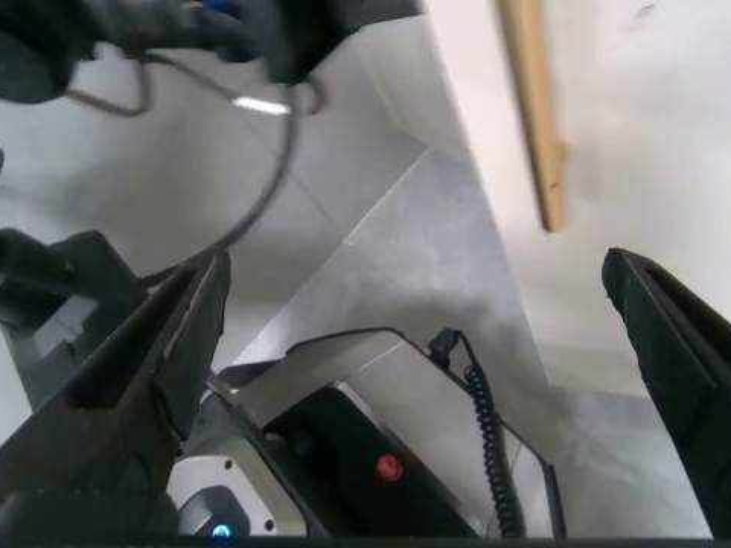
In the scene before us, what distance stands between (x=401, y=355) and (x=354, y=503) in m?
0.194

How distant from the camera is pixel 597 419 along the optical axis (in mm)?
701

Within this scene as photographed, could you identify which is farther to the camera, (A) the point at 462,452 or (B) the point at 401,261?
(B) the point at 401,261

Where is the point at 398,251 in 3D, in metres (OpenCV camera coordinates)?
(0.063, -0.042, 0.936)

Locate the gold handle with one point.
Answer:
[530,107]

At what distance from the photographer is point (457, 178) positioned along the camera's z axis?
3.094ft

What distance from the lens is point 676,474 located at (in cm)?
63.5

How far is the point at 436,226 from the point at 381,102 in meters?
0.240

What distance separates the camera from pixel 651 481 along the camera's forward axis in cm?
64.7

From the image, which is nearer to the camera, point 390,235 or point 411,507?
point 411,507

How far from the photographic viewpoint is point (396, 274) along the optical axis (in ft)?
3.018

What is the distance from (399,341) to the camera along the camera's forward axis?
0.683 meters

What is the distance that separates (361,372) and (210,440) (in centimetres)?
21.9

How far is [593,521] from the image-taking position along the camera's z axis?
0.663 m

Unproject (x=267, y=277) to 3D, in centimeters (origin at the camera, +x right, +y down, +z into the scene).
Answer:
(-17.4, 0.6, 90.3)

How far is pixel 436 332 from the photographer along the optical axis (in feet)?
2.771

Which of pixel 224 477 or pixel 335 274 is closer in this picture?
pixel 224 477

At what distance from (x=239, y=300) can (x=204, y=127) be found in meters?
0.331
